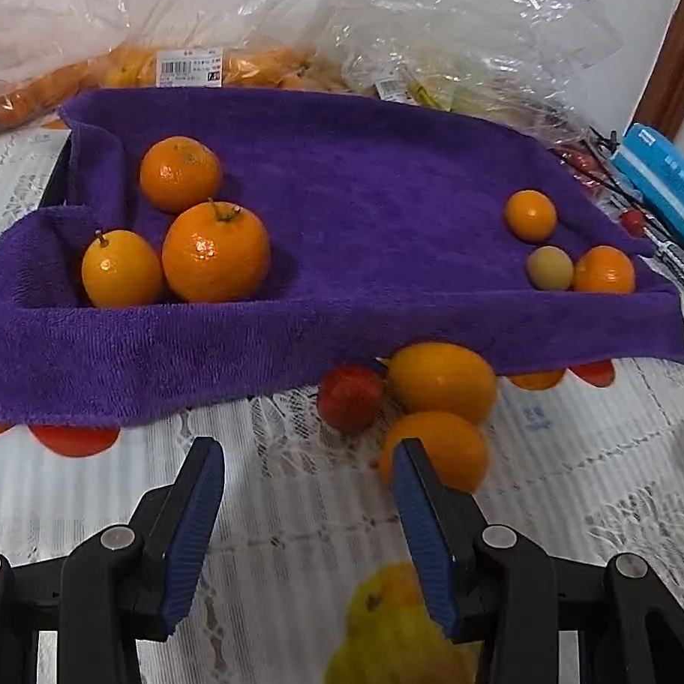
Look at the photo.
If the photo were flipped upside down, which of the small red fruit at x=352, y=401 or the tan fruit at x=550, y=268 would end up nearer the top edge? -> the small red fruit
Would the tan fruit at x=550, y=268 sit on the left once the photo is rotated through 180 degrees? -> yes
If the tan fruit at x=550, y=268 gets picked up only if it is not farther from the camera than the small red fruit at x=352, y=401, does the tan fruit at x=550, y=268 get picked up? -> no
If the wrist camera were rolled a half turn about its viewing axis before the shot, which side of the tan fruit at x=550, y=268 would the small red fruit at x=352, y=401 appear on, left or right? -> right
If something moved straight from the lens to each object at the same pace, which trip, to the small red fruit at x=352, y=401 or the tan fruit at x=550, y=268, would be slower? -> the tan fruit
